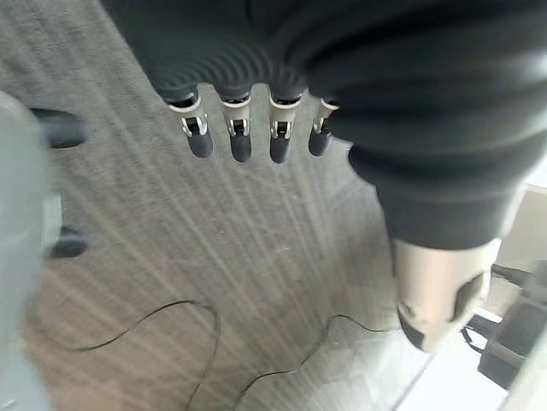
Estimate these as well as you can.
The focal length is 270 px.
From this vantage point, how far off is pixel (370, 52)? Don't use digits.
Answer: five centimetres
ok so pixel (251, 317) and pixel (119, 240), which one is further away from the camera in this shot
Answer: pixel (251, 317)
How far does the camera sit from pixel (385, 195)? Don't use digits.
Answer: seven centimetres
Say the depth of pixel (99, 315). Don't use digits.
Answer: sixty-eight centimetres
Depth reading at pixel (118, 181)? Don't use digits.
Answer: sixty centimetres
